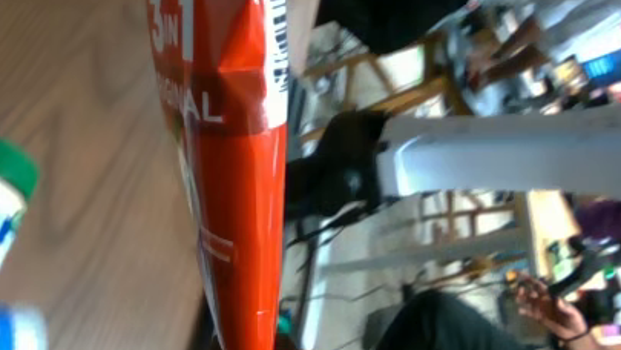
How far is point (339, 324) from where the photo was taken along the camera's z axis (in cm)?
185.0

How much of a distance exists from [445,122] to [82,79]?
1.054 ft

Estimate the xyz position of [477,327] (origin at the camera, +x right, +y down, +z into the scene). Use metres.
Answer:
(0.354, 0.329, 1.114)

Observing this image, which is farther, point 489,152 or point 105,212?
point 489,152

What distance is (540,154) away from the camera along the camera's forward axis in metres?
0.416

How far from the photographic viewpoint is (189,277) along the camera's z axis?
1.489ft

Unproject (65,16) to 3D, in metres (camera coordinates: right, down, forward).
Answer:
(-0.214, -0.139, 0.412)

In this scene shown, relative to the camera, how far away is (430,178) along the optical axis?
1.498 feet

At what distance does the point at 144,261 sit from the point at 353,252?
1689mm

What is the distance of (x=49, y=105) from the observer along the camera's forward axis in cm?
37.7

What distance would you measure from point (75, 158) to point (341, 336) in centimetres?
160.4

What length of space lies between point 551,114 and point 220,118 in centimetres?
43.3

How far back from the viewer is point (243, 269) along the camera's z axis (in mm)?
66

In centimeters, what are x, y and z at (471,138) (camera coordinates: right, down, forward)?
(13.2, -3.0, 43.4)

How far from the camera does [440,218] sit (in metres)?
2.277

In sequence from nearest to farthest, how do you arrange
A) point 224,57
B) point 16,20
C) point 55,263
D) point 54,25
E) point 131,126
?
point 224,57
point 55,263
point 16,20
point 54,25
point 131,126

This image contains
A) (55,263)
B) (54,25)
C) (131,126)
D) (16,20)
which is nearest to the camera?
(55,263)

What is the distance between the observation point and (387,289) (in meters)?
2.202

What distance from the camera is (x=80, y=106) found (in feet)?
1.316

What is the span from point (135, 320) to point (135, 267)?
4.3 cm

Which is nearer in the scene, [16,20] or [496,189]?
[16,20]

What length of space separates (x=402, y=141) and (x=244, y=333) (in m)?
0.395
